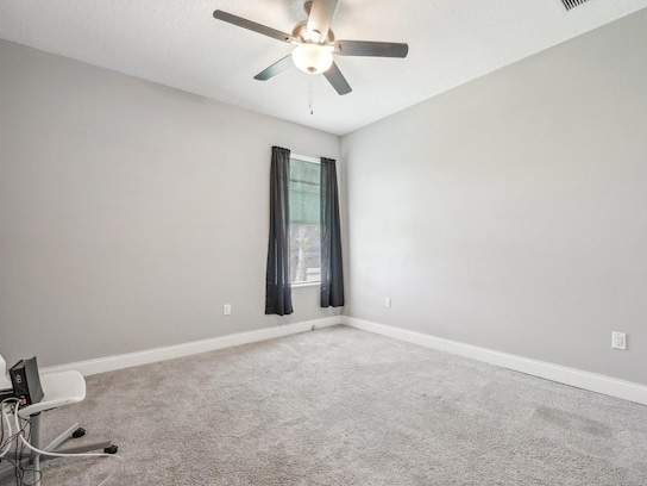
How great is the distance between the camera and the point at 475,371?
2.78 m

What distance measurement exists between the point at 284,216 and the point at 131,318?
1896mm

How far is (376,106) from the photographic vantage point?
3.69 meters

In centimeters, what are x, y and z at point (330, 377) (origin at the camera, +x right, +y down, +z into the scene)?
(6, 113, 271)

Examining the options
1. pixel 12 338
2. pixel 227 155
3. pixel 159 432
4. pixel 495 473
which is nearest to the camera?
pixel 495 473

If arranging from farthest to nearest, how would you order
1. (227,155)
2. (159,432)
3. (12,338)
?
1. (227,155)
2. (12,338)
3. (159,432)

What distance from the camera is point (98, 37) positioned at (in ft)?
8.30

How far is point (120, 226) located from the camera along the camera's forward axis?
300cm

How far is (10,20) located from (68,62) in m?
0.45

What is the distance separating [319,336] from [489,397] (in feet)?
6.73

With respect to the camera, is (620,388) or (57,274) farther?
(57,274)

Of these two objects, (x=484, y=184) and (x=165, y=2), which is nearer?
(x=165, y=2)

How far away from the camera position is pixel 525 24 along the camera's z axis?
2.31 m

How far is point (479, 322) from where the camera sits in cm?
304

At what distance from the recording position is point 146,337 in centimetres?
310

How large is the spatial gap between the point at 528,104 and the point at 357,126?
6.88 ft

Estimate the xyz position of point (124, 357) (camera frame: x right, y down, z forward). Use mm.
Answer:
(-1790, 1036, 2955)

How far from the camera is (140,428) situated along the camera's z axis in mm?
1980

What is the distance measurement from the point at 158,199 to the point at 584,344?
3902 millimetres

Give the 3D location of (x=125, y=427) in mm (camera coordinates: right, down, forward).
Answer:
(-1203, 1121, 1996)

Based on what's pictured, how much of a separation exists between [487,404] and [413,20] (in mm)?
2770

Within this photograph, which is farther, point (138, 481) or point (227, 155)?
point (227, 155)

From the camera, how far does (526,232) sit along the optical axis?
2734 millimetres
